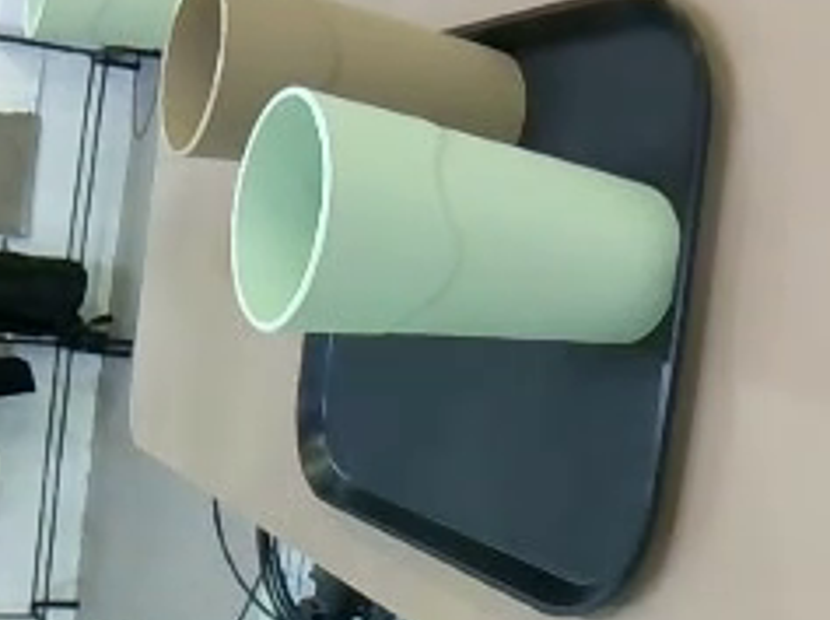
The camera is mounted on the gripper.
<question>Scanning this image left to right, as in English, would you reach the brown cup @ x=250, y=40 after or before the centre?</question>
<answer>Before.</answer>
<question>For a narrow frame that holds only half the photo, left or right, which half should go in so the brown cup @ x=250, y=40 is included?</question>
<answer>Left.</answer>
